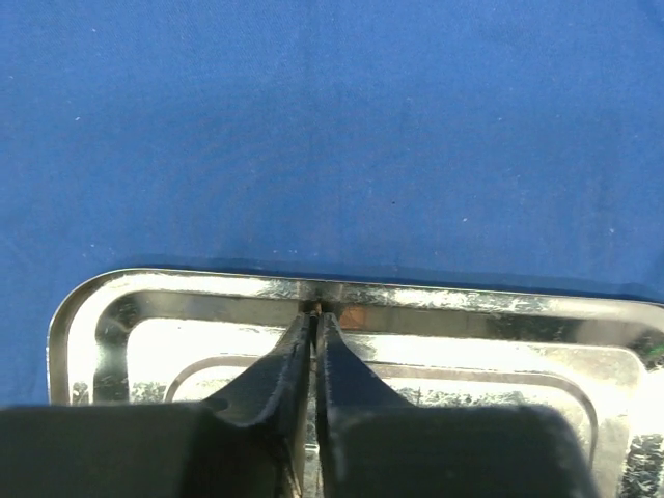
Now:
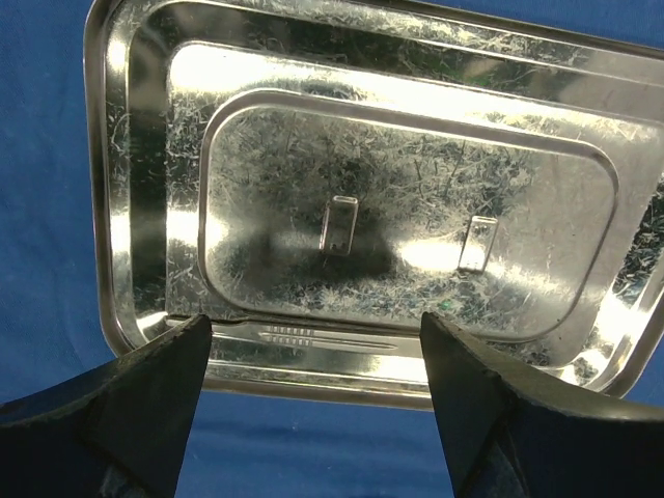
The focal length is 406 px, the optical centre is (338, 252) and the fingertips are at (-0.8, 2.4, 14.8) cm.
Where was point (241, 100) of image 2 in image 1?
[198, 363]
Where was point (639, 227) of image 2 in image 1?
[629, 448]
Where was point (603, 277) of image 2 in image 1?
out of view
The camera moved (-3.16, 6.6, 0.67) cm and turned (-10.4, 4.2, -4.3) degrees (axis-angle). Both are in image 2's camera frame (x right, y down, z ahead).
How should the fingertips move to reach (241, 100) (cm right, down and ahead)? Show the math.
Same point in image 1: (198, 363)
Lens distortion: small
Corrected for the turn = (198, 363) rotated by (10.4, -4.2, 4.3) degrees = (163, 277)
Disparity in y = 277 - 100 = 177 px
Pixels from centre = 277 - 252 = 25 px
Depth = (focal length · move down - pixels from centre · move ahead) / disparity = (406 · 6.6 - 25 · 0.67) / 177 = (2679.6 - 16.75) / 177 = 2662.85 / 177 = 15.0 cm
Right of the camera = (x - centre x) · depth / focal length = (241 - 338) · 15.0 / 406 = -3.6 cm
Down from the camera = (y - centre y) · depth / focal length = (100 - 252) · 15.0 / 406 = -5.6 cm
Offset = (right, down, depth) - fingertips = (-3.6, -5.6, 15.0) - (-0.8, 2.4, 14.8) = (-2.8, -8.0, 0.2) cm
If I closed now, would that point be between the fingertips? no
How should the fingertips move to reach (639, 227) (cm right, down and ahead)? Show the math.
Same point in image 1: (629, 448)
Lens distortion: small
Corrected for the turn = (629, 448) rotated by (10.4, -4.2, 4.3) degrees = (558, 375)
Disparity in y = 375 - 227 = 148 px
Pixels from centre = 375 - 252 = 123 px
Depth = (focal length · move down - pixels from centre · move ahead) / disparity = (406 · 6.6 - 123 · 0.67) / 148 = (2679.6 - 82.41) / 148 = 2597.19 / 148 = 17.5 cm
Right of the camera ≈ 13.1 cm
Down from the camera ≈ -1.1 cm
Offset = (right, down, depth) - fingertips = (13.1, -1.1, 17.5) - (-0.8, 2.4, 14.8) = (13.9, -3.5, 2.7) cm
If I closed now, would that point be between the fingertips? no
